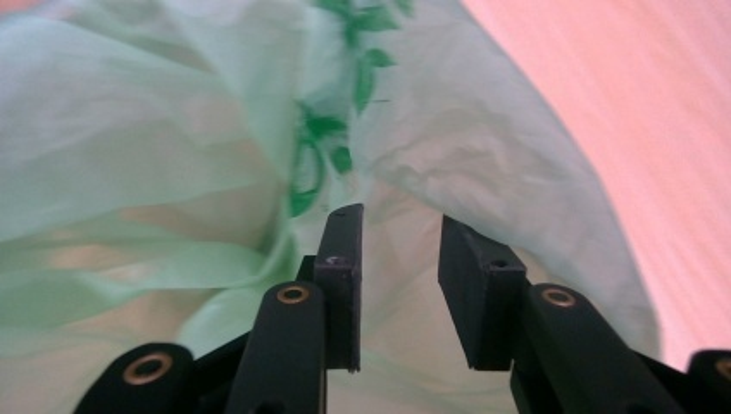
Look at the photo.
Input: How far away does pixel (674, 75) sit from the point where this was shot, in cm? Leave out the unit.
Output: 26.2
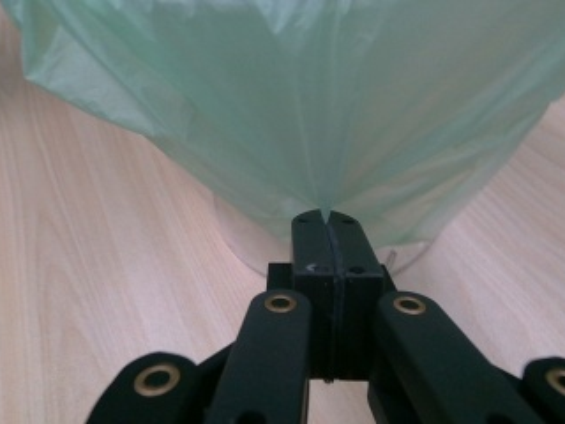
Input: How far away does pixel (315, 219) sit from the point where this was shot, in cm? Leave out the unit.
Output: 11.6
